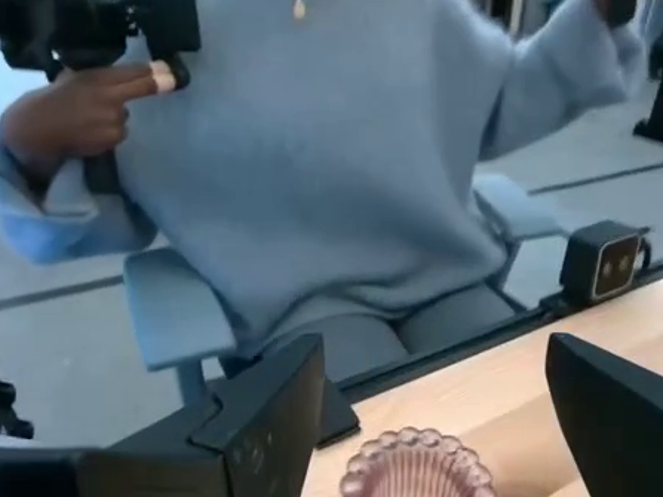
What is the distance that the fingertips are from the pink holder at (414,482), in centimeters? Reply in plain English. Around 3.8 cm, I'd say.
